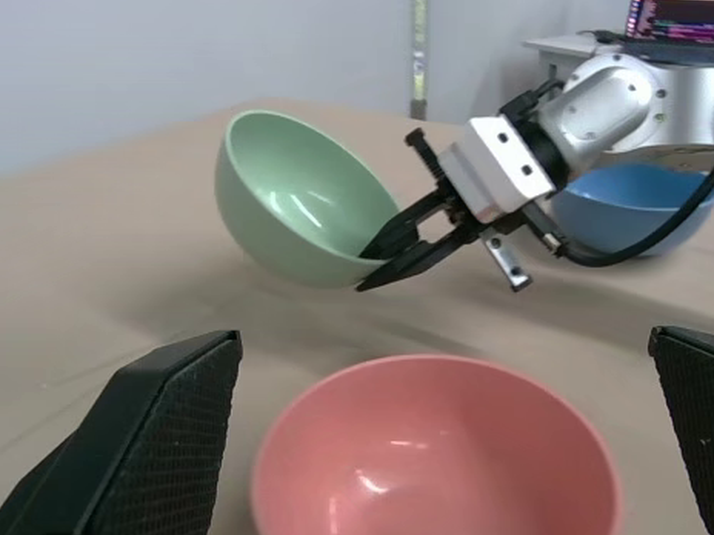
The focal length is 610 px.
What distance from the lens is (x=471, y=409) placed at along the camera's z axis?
26.9 centimetres

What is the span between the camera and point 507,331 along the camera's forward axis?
38.2 cm

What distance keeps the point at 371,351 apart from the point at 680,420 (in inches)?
11.14

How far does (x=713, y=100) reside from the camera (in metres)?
0.306

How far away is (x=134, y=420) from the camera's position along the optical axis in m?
0.067

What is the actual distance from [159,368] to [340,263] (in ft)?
0.822

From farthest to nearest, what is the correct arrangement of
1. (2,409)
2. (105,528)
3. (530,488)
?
(2,409) → (530,488) → (105,528)

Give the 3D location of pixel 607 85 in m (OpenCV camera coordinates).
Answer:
(0.131, -0.096, 0.314)

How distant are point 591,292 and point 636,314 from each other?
3.4cm

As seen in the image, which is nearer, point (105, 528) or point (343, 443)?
point (105, 528)

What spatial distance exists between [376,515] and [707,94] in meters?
0.267

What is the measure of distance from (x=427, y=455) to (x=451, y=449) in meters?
0.012

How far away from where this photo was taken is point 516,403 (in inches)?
10.18

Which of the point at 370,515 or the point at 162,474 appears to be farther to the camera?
the point at 370,515

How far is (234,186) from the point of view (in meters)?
0.321

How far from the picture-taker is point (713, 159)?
0.323 meters

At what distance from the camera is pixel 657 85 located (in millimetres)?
313

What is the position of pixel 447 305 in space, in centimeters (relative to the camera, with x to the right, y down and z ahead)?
(6.1, 2.6, 40.8)

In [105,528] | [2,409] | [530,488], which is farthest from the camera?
[2,409]

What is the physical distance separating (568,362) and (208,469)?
1.018 feet

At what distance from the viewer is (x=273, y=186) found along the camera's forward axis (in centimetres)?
39.2

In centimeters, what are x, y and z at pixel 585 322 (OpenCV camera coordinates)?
(15.0, 3.6, 38.9)
